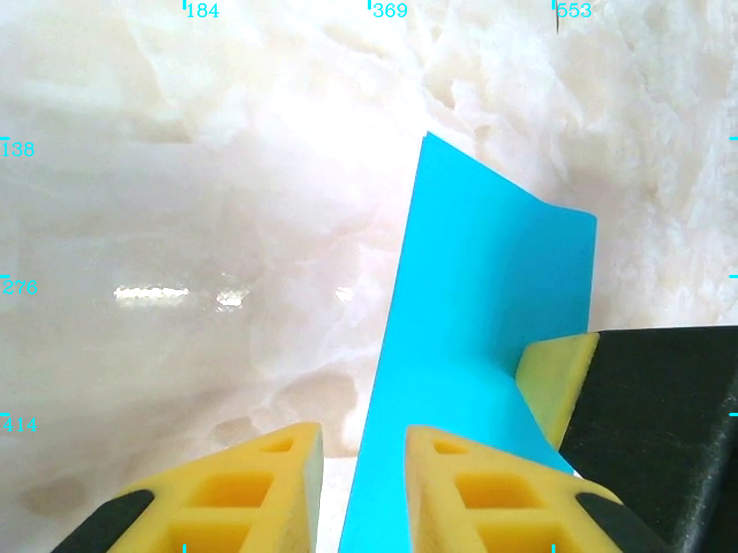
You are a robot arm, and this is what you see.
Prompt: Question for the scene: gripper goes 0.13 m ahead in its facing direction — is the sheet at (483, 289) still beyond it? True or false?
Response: false

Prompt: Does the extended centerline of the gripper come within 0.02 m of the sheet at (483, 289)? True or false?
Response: false

